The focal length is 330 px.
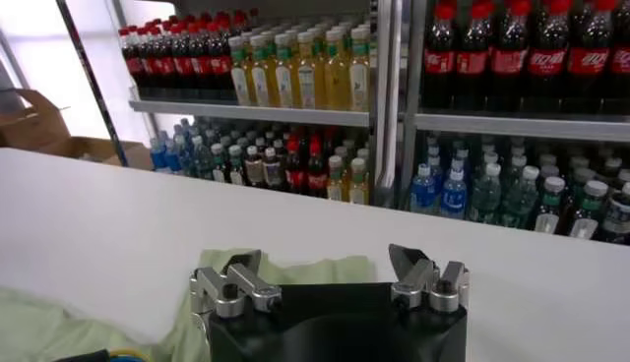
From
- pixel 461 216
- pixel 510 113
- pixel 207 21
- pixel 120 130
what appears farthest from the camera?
pixel 120 130

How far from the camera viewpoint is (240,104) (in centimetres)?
98.8

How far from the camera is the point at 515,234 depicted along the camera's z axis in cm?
29.9

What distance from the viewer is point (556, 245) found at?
0.929ft

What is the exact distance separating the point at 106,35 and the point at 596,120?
2296 mm

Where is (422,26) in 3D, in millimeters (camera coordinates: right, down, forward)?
(229, -350, 714)

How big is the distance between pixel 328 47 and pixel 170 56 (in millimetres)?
520

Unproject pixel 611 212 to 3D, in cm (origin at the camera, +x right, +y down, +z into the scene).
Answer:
(65.2, 6.2, 72.0)

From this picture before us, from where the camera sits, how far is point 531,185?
77.0cm

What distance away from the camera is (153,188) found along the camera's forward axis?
428 millimetres

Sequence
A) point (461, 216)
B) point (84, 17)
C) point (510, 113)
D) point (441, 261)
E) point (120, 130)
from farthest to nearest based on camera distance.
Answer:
point (120, 130) > point (84, 17) > point (461, 216) > point (510, 113) > point (441, 261)

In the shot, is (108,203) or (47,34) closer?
(108,203)

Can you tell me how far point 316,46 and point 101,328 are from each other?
2.580ft

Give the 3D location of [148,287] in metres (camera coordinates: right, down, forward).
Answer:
(-0.146, 0.088, 0.278)

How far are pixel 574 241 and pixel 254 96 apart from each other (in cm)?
85.8

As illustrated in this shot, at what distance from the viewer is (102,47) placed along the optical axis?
1.940m

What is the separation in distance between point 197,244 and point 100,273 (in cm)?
8.7

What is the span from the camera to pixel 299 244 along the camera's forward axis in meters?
0.310

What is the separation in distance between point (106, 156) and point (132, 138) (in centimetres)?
27.7

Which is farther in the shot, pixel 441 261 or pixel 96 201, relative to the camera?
pixel 96 201

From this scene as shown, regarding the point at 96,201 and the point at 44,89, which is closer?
the point at 96,201

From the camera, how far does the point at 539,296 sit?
240 mm

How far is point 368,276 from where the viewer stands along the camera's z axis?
0.269m
